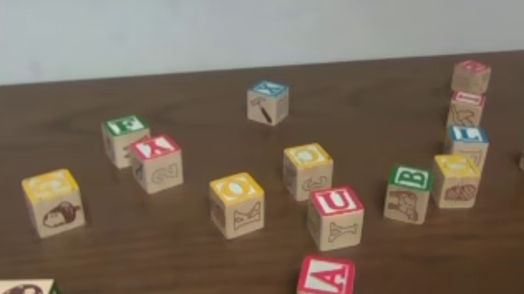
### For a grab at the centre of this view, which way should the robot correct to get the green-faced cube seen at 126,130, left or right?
Left.

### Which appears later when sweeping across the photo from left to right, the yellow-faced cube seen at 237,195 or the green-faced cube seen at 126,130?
The yellow-faced cube.

